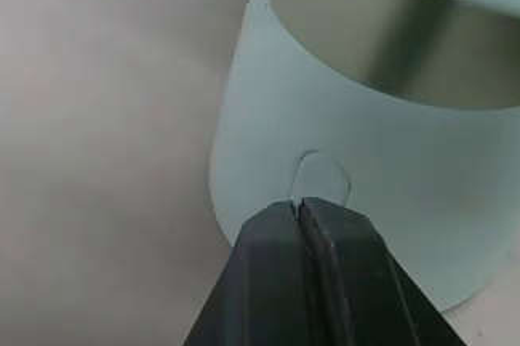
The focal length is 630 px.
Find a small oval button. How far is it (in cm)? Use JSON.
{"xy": [320, 177], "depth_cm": 11.6}
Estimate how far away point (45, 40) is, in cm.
17.6
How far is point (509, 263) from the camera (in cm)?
14.8
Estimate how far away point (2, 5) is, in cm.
18.3
